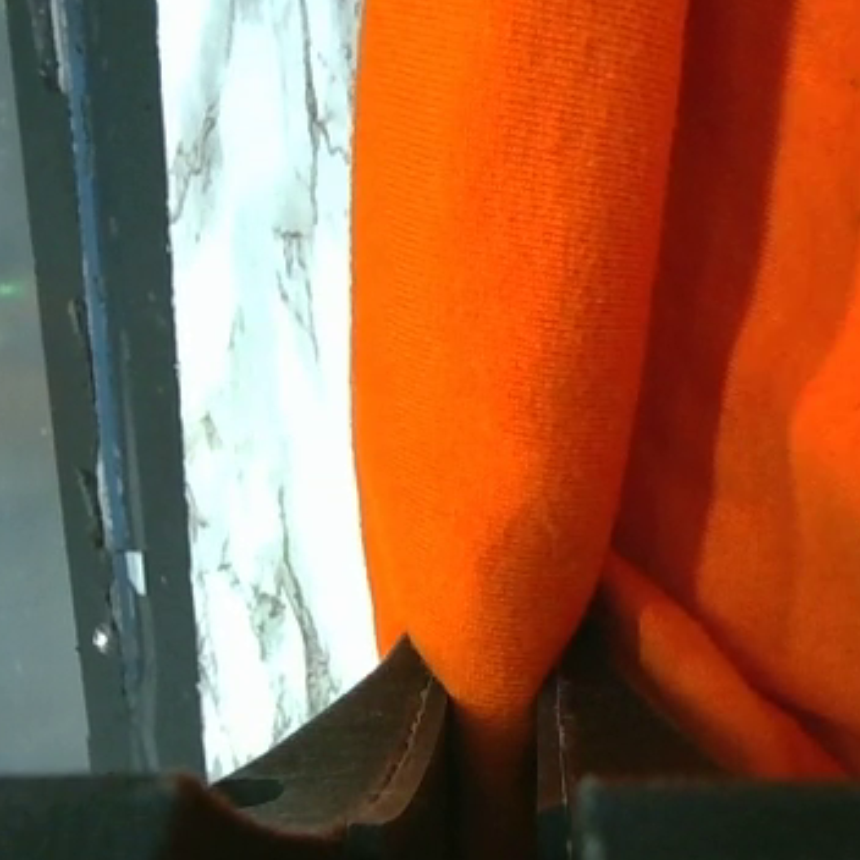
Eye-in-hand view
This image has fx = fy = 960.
tool tip to the orange cloth located at (521, 379): 59 mm
